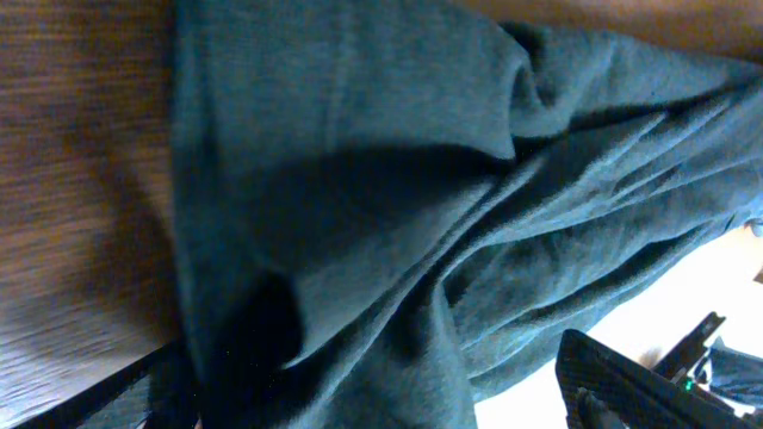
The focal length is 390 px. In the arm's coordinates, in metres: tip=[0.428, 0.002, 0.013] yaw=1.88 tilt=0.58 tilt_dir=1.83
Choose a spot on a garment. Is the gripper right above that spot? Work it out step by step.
Garment: pixel (357, 179)
Spot straight below the gripper: (378, 352)
Error right in the picture ≈ 0.001 m
Error up in the picture ≈ 0.043 m
Picture right, in the arm's axes = (cos(yaw), sin(yaw)) = (cos(1.88), sin(1.88)) = (-0.304, 0.953)
Picture up, in the arm's axes = (-sin(yaw), cos(yaw)) = (-0.953, -0.304)
Move = error right × picture right + error up × picture up = 0.001 × (-0.304, 0.953) + 0.043 × (-0.953, -0.304) = (-0.041, -0.012) m
Target = tip + move = (0.428, 0.002) + (-0.041, -0.012) = (0.387, -0.010) m
Distance to move = √((-0.041)² + (-0.012)²) = 0.043 m
Lined up (within 0.02 m)? 0.043 ≥ 0.02, so no
